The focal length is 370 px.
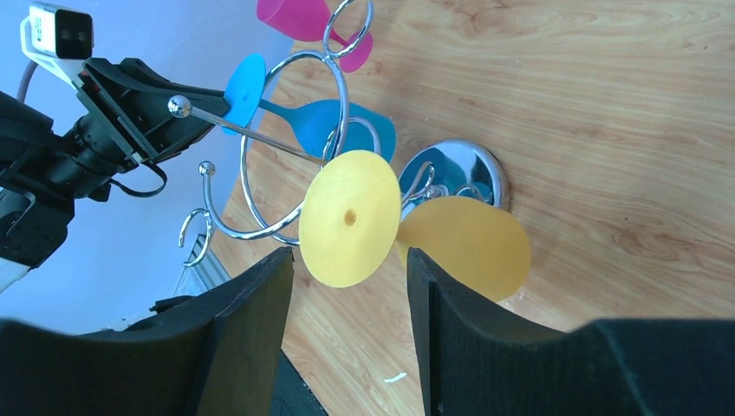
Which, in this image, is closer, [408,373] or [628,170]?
[628,170]

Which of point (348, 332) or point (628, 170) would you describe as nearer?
point (628, 170)

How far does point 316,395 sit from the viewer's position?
0.513 metres

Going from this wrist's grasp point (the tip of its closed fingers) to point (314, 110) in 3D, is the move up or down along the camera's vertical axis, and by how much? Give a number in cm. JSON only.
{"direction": "up", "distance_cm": 11.5}

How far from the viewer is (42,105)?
611mm

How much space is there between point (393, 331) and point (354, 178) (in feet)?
1.009

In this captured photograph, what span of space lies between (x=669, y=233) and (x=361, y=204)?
0.269 meters

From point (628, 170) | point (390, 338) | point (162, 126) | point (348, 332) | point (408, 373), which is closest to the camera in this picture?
point (628, 170)

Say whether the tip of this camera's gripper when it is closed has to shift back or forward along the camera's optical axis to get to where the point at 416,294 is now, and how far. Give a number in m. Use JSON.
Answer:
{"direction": "back", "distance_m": 0.030}

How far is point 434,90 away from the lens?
492 millimetres

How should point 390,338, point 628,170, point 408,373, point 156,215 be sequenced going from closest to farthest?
1. point 628,170
2. point 408,373
3. point 390,338
4. point 156,215

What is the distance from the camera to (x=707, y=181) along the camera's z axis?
0.287 metres

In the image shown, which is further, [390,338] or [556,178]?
[390,338]

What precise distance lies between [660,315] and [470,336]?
31.5cm

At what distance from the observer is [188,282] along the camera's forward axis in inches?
33.65

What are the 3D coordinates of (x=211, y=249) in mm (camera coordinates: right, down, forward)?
(-338, 96, 822)

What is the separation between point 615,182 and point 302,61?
0.597 meters

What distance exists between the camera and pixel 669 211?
29.9cm

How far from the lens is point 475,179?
404mm

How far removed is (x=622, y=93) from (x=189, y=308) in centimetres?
39.9

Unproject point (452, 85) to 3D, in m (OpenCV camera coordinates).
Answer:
(0.113, -0.154, 0.474)

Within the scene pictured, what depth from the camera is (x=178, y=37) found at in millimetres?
692

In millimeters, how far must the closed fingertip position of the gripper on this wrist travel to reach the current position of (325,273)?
51

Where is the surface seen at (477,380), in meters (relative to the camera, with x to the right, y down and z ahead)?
(0.019, 0.029, 0.061)

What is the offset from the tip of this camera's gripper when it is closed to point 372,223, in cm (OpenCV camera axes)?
(1.0, -1.1, 3.5)

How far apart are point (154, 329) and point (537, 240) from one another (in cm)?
36.2

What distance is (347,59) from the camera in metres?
0.627
